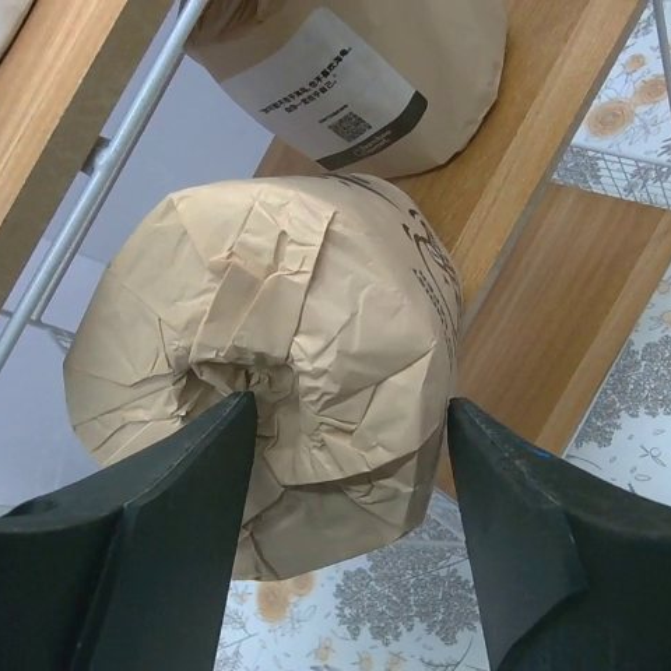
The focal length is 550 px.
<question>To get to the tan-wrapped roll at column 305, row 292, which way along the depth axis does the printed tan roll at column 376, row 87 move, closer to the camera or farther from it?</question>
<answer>closer</answer>
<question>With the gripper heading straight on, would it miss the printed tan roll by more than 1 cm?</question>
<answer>Yes</answer>
